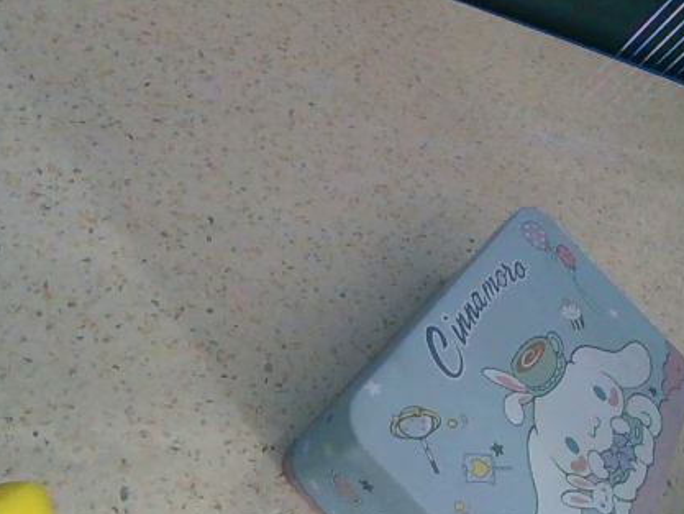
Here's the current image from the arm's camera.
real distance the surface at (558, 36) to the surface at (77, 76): 47.5 cm
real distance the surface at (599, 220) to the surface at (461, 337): 27.2 cm
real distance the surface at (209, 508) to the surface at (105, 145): 18.7 cm
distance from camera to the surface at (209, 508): 26.1 cm
